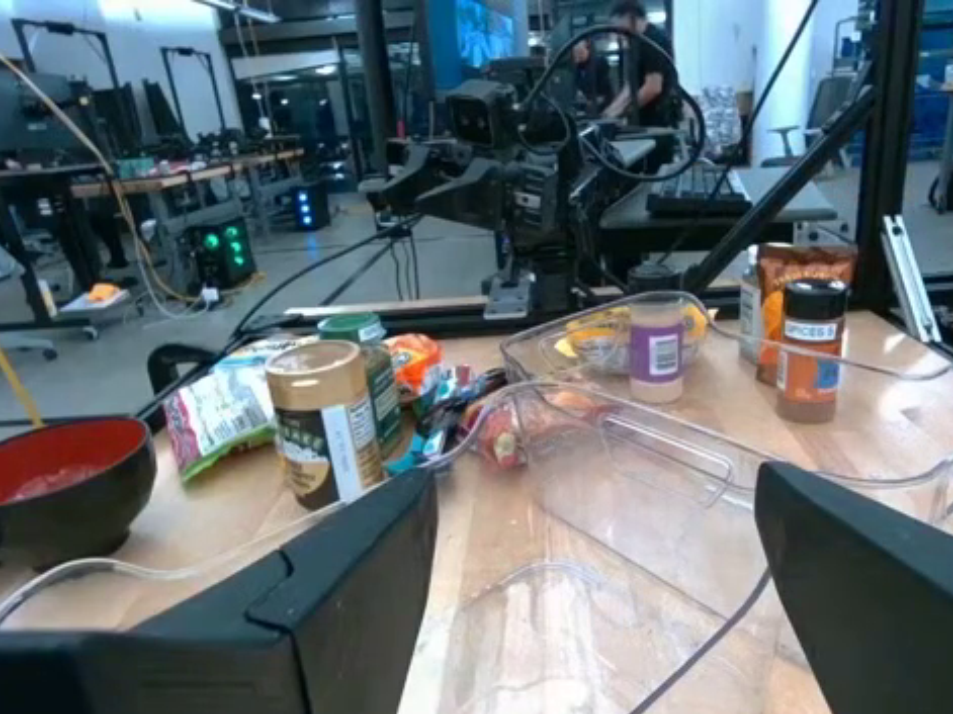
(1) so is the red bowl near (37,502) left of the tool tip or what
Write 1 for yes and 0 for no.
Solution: 1
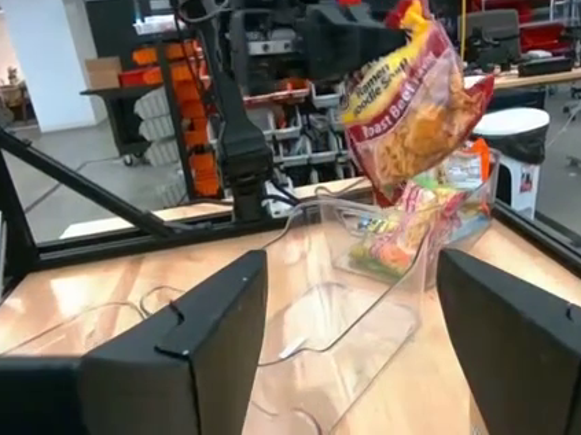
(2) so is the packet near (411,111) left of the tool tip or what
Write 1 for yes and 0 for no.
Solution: 0
